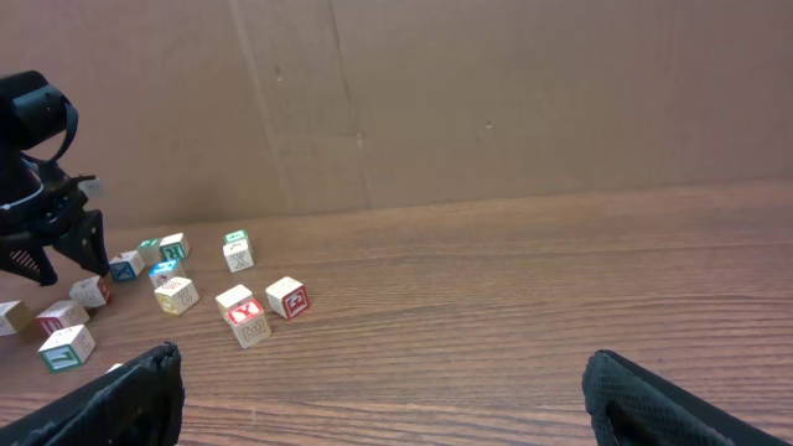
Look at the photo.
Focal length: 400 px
Query: Making a two-panel strip of the white cube at (65, 352) and the pale cube at (288, 297) arranged as they are in the photo, which panel goes on the left, the pale cube at (288, 297) or the white cube at (65, 352)?
Result: the white cube
Query: Which side of the blue-edged cube at (128, 264) is the inner side, facing the pale cube at (288, 297), in the image, left or right?
Result: right
